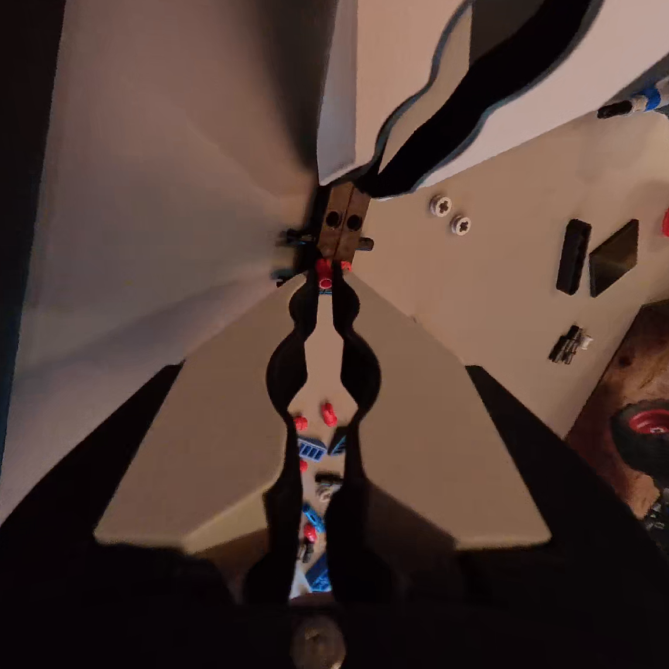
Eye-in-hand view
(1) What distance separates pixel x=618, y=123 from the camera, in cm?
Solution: Roughly 20.5 cm from the viewpoint.
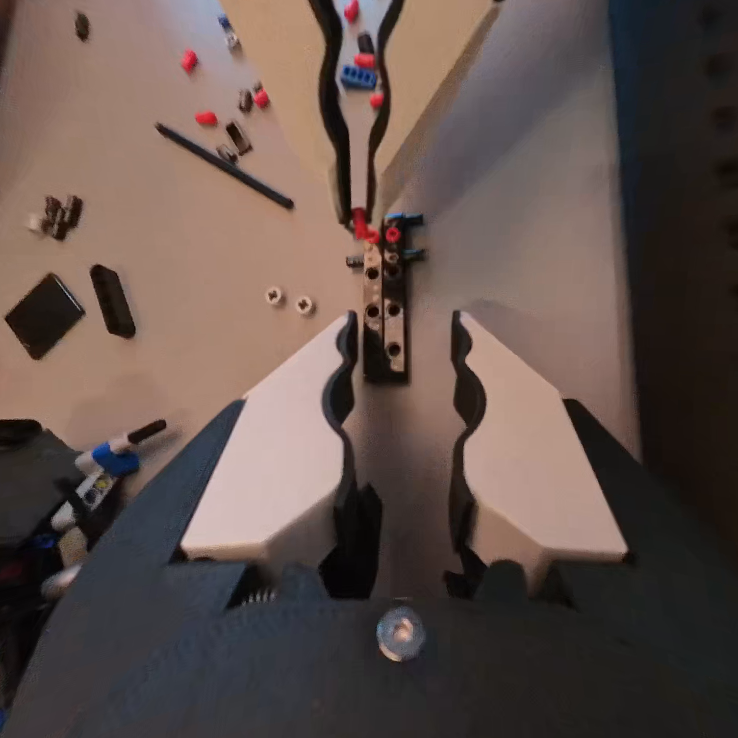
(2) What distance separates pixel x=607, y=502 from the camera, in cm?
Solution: Roughly 6.6 cm from the viewpoint.
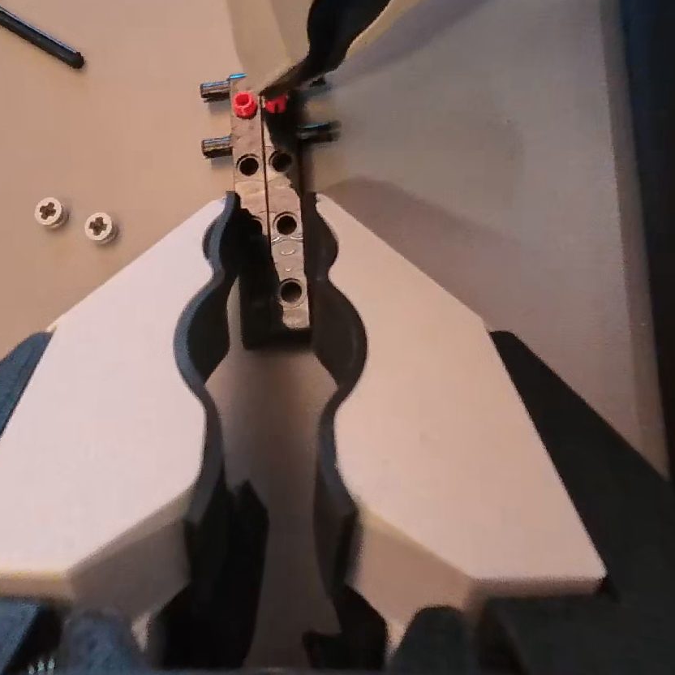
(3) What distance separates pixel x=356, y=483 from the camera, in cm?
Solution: Roughly 7.5 cm from the viewpoint.
